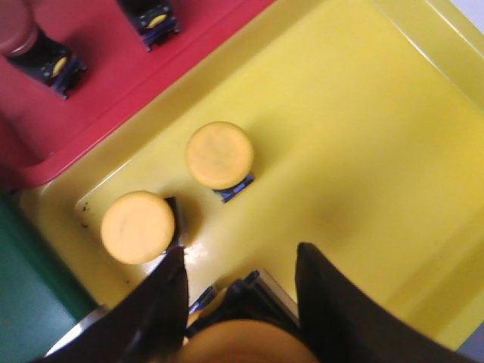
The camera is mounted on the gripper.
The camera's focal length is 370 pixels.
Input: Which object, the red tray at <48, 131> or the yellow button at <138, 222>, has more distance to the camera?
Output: The red tray, I'd say.
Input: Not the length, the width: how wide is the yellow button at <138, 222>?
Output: Around 3.8 cm, I'd say.
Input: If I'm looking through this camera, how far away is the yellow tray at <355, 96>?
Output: It's roughly 28.6 cm from the lens.
